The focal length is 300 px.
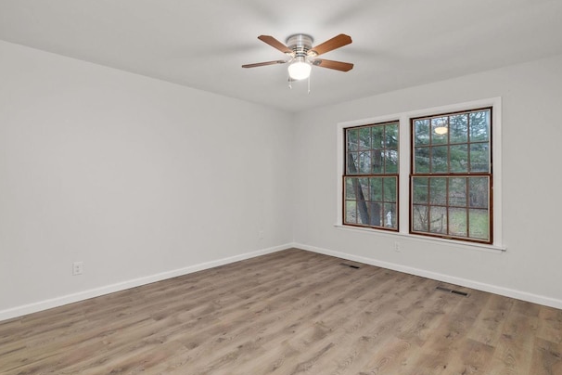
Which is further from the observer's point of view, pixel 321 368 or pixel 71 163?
pixel 71 163

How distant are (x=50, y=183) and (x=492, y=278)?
480 cm

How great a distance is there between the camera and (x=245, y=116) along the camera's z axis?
15.8ft

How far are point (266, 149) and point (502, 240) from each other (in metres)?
3.47

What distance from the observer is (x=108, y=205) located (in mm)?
3431

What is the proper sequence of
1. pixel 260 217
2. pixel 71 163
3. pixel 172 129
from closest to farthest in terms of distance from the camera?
pixel 71 163
pixel 172 129
pixel 260 217

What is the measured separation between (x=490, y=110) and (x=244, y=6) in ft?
9.87

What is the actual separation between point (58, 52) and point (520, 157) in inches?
191

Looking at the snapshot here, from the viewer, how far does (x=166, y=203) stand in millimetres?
3932

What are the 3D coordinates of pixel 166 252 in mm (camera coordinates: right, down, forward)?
(-1464, 824, 3930)

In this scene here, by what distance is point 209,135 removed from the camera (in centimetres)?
436

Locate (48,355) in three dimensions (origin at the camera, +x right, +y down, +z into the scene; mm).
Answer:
(-1675, 1214, 2238)

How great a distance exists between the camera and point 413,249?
4081 mm

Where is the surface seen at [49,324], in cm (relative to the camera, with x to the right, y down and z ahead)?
(-203, 120, 272)

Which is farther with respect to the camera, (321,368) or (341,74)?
(341,74)

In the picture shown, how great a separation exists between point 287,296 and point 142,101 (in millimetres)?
2835

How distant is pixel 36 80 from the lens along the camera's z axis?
296 cm

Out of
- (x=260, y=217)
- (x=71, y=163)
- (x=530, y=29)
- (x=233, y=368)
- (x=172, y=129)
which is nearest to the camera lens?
(x=233, y=368)

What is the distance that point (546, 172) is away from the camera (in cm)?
307

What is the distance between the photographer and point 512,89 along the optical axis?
326 cm

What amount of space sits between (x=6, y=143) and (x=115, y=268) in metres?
1.62

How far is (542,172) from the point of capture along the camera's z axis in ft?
10.2

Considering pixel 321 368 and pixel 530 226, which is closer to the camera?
pixel 321 368
